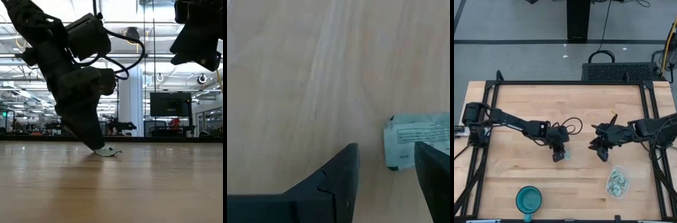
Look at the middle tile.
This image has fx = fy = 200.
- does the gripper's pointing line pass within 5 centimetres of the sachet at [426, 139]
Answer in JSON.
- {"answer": true}
